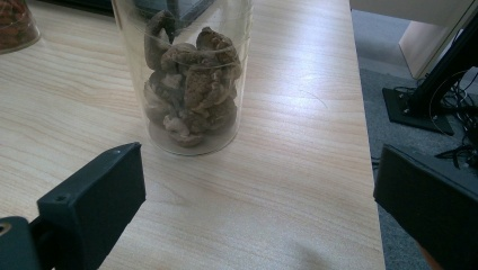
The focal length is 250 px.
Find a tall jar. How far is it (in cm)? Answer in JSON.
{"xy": [185, 35], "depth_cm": 10.4}
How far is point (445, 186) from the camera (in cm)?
6.7
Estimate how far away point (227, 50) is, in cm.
11.5
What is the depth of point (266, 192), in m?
0.139
